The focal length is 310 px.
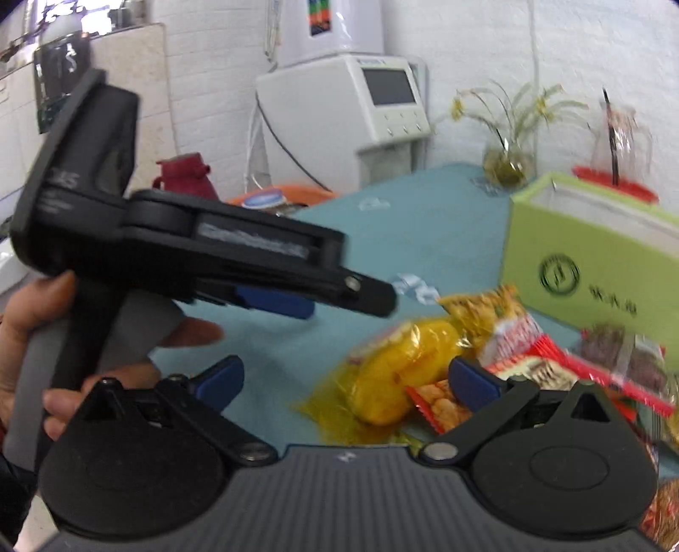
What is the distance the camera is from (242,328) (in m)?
0.254

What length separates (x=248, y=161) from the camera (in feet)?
3.192

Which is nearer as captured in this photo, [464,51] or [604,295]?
[604,295]

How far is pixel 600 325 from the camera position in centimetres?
18.9

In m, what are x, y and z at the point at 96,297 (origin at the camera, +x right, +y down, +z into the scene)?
(-0.111, 0.007, 0.105)

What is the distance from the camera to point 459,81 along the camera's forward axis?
24.56 inches

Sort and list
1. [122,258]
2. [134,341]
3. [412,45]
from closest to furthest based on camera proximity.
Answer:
[122,258], [134,341], [412,45]

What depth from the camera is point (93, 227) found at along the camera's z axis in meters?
0.081

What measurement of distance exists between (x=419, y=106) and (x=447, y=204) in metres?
0.398

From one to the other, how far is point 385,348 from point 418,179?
0.505m

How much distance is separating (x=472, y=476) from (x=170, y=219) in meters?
0.107

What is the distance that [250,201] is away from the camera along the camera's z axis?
2.482 ft

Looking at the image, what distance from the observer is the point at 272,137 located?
86.2cm

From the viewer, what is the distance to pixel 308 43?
0.618 meters

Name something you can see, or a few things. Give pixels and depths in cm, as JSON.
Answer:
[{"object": "white appliance", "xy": [361, 111], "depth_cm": 59.9}, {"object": "yellow bread packet", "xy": [403, 370], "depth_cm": 15.3}, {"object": "red packet", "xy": [535, 361], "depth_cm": 14.7}]

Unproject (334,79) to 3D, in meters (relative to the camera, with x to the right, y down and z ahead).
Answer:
(-0.035, -0.453, 0.600)

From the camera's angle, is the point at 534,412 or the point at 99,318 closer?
the point at 534,412

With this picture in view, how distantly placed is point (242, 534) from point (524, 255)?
0.825 feet
